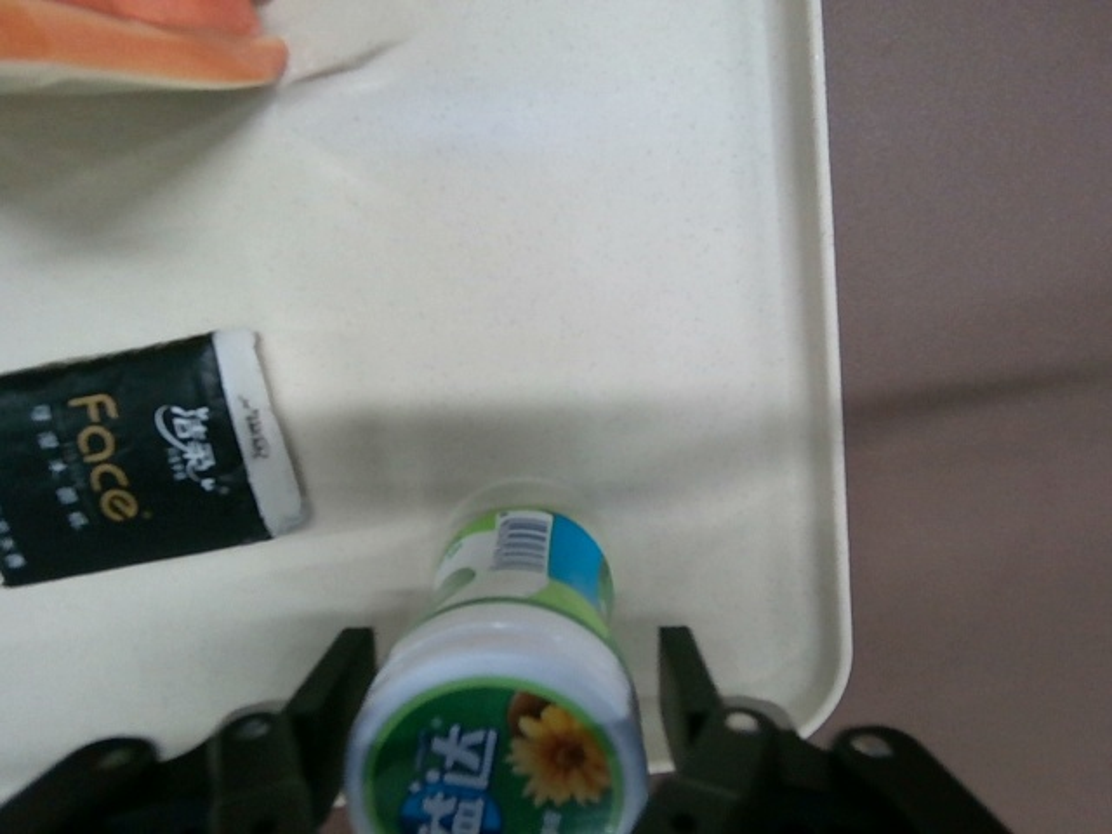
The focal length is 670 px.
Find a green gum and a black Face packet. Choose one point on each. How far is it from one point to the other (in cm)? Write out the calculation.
Green gum: at (522, 565), depth ≈ 15.0 cm
Black Face packet: at (120, 459), depth ≈ 16.0 cm
Gap across the image ≈ 10.0 cm
Depth gap = 16.0 - 15.0 = 1.0 cm
Total distance = √(gap across the image² + depth gap²) = √(10.0² + 1.0²) = 10.0 cm
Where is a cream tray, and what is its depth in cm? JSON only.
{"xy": [608, 261], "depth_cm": 17.9}
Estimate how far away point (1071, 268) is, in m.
0.179
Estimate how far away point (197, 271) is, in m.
0.180
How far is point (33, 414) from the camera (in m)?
0.159
